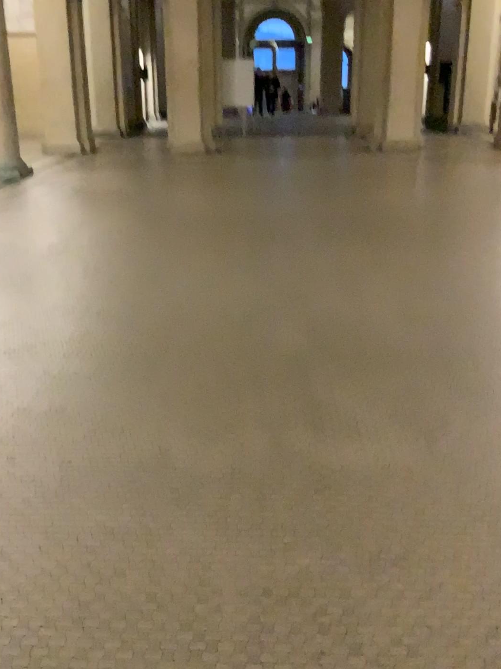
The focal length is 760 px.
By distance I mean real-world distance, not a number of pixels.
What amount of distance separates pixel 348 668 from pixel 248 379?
1991mm

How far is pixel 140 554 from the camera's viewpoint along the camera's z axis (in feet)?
7.98

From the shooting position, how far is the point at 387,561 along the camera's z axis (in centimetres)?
240

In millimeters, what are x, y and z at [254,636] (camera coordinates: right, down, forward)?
(12, 835, 2078)

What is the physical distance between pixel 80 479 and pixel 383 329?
228 centimetres

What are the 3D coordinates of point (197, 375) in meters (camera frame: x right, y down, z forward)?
(-0.27, 0.21, 3.88)

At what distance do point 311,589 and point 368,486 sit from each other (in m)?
0.65

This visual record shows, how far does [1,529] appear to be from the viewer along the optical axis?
2.57 metres

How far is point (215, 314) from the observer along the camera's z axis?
4.82 m

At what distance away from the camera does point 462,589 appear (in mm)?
2264

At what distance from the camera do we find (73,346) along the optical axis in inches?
169

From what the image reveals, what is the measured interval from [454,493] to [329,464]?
0.49 m

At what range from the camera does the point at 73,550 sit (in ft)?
8.04

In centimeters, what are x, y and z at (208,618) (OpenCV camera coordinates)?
(-12, 81, 214)

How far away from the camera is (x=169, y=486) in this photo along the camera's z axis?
2832 millimetres

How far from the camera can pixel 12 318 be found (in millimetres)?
4802
